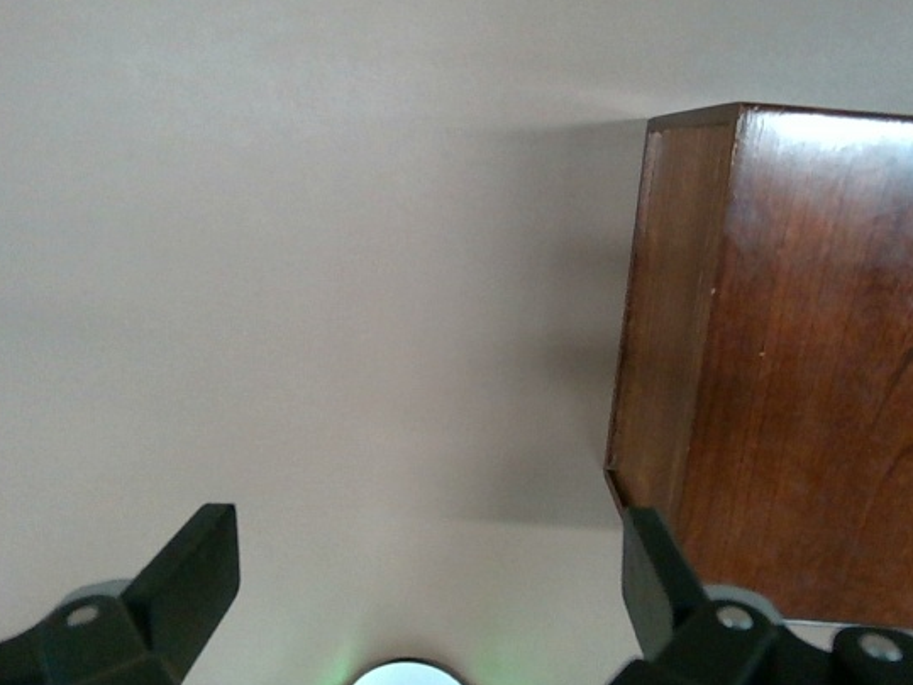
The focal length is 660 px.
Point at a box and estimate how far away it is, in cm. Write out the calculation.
Location: (839, 372)
Opposite edges: (800, 616), (844, 113)
Size in the image = √((844 - 800)² + (616 - 113)²) = 505 px
Actual size ≈ 33.8 cm
Distance from the camera = focal length · actual size / size in the image = 660 · 33.8 / 505 = 44.2 cm
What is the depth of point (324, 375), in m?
0.641
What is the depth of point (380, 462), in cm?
65.9
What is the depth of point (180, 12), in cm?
57.2
